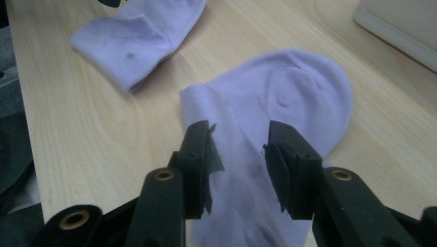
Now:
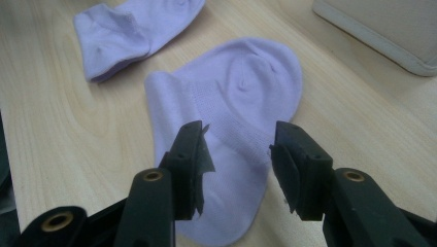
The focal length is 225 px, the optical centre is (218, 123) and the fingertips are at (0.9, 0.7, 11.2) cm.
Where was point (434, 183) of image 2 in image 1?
out of view
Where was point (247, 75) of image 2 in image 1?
[288, 89]
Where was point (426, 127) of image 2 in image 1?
out of view
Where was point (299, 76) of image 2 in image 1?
[349, 95]
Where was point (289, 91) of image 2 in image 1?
[336, 110]
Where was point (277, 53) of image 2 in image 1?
[323, 67]
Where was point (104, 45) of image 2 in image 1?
[134, 50]
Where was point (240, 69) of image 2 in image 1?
[280, 82]
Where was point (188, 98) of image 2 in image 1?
[228, 113]
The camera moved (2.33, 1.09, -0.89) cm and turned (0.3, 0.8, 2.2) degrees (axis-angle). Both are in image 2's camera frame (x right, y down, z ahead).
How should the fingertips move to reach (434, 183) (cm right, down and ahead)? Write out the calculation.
In image 1: out of view, so can't triangulate
Depth by eye ≈ 12.0 cm
Right of the camera = (x - centre x) * depth / focal length = (434 - 218) * 12.0 / 225 = 11.5 cm
Down from the camera = (y - centre y) * depth / focal length = (183 - 123) * 12.0 / 225 = 3.2 cm
From the fingertips = (right, down, depth) - fingertips = (11.5, 3.2, 12.0) - (0.9, 0.7, 11.2) = (10.6, 2.5, 0.8) cm
Is that point where the fingertips would close? no
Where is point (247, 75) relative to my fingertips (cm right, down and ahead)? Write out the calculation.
In image 1: (288, 89)
Lens distortion: small
Without the rotation = (288, 89) rotated by (-0.3, -0.8, -2.2) degrees = (283, 88)
Parallax in x = 283 - 247 = 36 px
Pixels from centre = 283 - 218 = 65 px
Depth = (focal length * move right - pixels from centre * move ahead) / parallax = (225 * 2.33 - 65 * (-0.89)) / 36 = (524.25 - (-57.85)) / 36 = 582.1 / 36 = 16.2 cm
Right of the camera = (x - centre x) * depth / focal length = (247 - 218) * 16.2 / 225 = 2.1 cm
Down from the camera = (y - centre y) * depth / focal length = (75 - 123) * 16.2 / 225 = -3.5 cm
From the fingertips = (right, down, depth) - fingertips = (2.1, -3.5, 16.2) - (0.9, 0.7, 11.2) = (1.2, -4.2, 5.0) cm
Is that point where the fingertips would close? no
